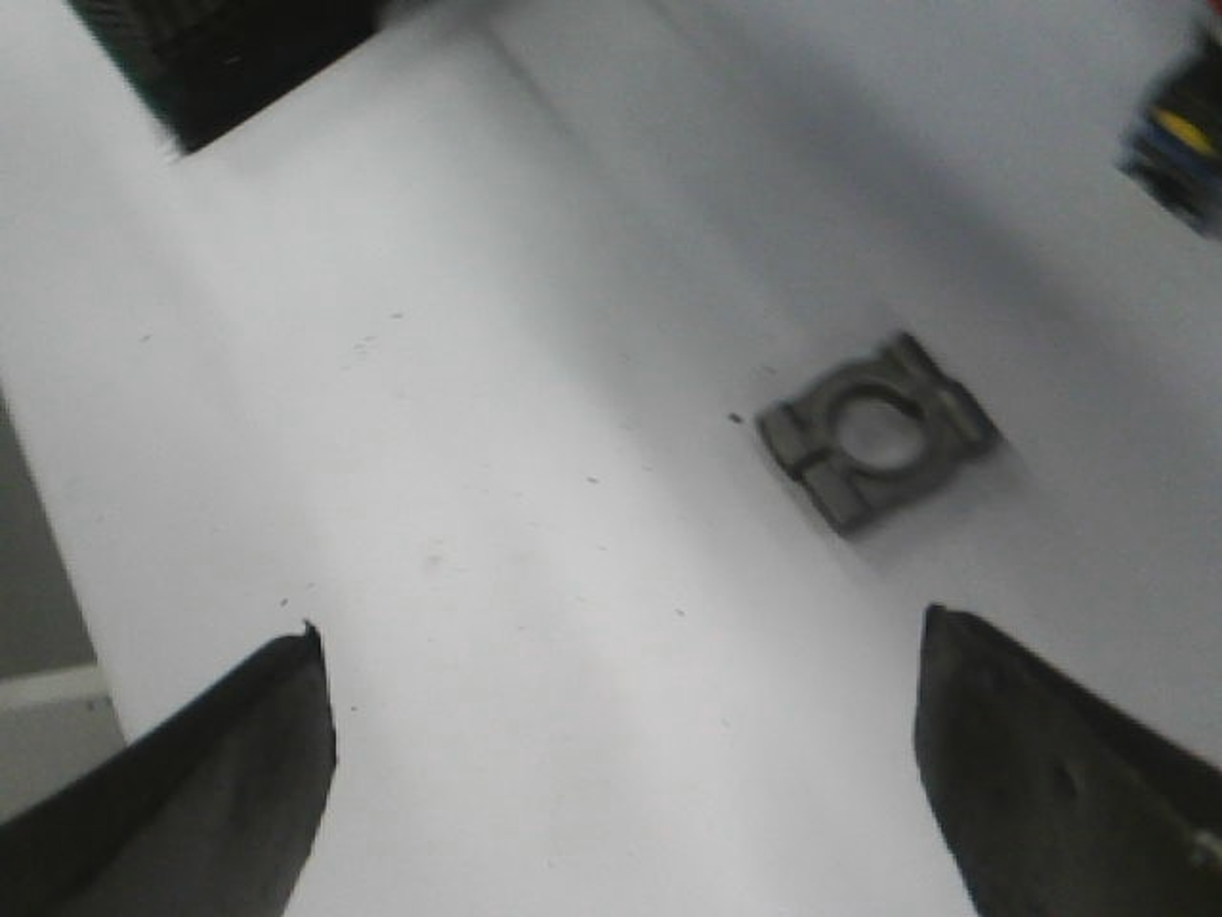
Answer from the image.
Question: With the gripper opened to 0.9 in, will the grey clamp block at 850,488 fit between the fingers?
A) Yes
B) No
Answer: B) No

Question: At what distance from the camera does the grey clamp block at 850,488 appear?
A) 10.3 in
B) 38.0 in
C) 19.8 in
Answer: A) 10.3 in

